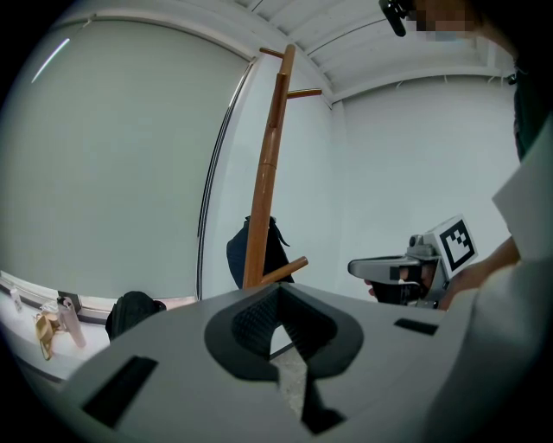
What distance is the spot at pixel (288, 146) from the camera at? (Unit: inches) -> 29.5 inches
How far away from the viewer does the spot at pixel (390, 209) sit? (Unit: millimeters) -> 784 millimeters
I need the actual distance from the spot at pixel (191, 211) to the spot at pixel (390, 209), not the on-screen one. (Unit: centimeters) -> 131.6 centimeters
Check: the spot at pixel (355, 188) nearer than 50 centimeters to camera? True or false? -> false
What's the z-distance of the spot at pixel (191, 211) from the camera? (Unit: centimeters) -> 62.8 centimeters
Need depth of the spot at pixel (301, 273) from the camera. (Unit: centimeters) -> 85.2 centimeters
